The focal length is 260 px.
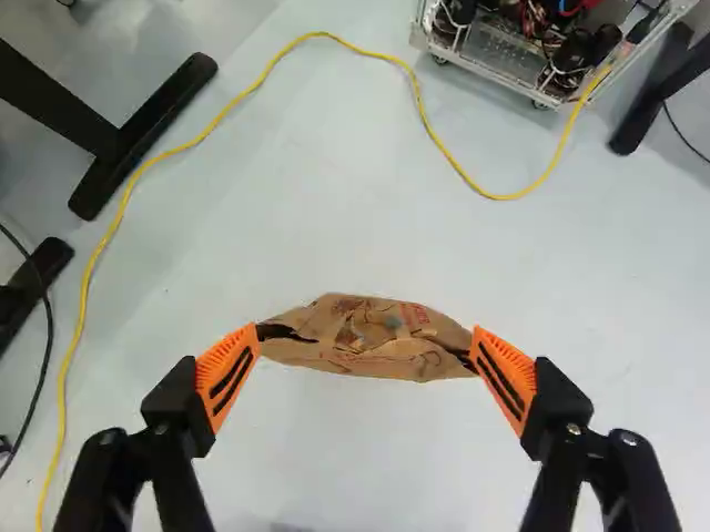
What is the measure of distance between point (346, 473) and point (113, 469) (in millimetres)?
677

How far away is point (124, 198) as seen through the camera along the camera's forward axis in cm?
73.8

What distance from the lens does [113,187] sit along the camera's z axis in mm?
726

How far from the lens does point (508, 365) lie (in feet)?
0.455

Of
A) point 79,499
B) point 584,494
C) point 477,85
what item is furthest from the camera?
point 477,85

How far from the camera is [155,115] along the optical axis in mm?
729

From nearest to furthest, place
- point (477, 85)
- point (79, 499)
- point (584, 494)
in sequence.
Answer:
point (79, 499)
point (584, 494)
point (477, 85)

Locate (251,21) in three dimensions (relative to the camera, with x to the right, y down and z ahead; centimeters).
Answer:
(-35.9, -81.5, 82.5)

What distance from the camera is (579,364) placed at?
66.6 centimetres

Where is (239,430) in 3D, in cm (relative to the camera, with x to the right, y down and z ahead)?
(-30.8, 37.7, 65.2)

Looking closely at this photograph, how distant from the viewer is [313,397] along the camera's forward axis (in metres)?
0.661

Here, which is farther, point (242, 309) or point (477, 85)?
point (477, 85)

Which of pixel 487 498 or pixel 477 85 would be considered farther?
pixel 477 85

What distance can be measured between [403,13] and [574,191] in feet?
2.475

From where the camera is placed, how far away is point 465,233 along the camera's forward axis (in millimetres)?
719

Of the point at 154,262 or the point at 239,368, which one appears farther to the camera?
the point at 154,262

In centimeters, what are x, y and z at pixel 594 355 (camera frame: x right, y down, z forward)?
(58.4, 19.8, 66.8)

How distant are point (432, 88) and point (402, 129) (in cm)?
16.3

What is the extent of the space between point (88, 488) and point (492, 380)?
0.589 ft

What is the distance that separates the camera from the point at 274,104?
0.780 metres

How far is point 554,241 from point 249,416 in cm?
91.3

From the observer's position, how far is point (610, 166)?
0.743 m

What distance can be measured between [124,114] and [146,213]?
1.136ft
